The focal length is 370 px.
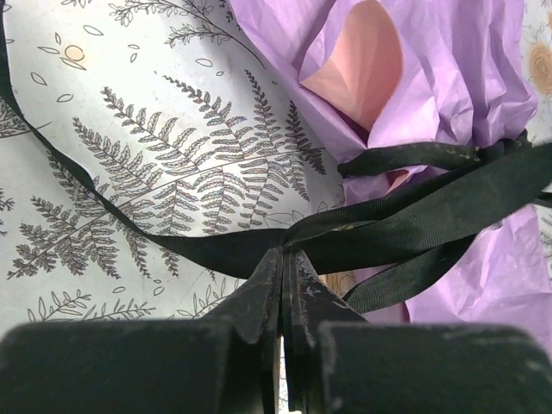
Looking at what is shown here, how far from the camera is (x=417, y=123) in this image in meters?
0.17

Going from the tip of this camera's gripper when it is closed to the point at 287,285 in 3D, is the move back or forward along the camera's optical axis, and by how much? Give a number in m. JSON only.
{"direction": "back", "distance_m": 0.048}

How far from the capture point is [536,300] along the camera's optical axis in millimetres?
217

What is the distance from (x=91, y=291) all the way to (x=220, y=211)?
67mm

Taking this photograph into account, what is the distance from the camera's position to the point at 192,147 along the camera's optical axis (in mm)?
187

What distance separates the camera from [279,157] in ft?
0.67

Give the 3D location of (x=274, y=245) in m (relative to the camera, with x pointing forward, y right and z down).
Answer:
(0.176, 0.000, 0.018)

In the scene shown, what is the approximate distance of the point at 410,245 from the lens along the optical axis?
0.15 m

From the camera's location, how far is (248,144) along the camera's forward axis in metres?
0.20

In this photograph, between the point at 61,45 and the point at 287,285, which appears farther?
the point at 61,45

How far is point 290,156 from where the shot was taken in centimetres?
20.7

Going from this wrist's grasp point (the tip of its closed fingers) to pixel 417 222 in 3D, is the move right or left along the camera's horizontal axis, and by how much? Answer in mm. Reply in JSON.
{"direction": "right", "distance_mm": 54}

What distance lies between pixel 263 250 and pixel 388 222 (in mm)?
60

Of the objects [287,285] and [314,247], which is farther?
[314,247]

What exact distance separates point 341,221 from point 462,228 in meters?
0.05

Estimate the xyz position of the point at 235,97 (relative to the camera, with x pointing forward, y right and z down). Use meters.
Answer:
(0.198, -0.021, -0.058)

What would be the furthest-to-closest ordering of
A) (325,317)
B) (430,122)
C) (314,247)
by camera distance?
(430,122), (314,247), (325,317)

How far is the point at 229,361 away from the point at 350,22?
170 millimetres

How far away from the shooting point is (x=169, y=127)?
18.3cm

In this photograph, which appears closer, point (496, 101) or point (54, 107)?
point (54, 107)

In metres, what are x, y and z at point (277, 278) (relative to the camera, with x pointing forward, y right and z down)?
(0.106, 0.000, 0.020)

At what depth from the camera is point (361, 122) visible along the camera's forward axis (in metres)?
0.17

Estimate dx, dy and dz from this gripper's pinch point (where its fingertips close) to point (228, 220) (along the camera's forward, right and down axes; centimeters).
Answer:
(4.1, -2.9, -1.4)

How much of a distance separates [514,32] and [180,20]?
18.8 centimetres

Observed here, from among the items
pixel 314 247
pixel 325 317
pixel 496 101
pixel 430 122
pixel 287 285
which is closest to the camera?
pixel 325 317

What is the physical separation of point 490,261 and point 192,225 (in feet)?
0.56

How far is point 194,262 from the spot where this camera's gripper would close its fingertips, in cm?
5.4
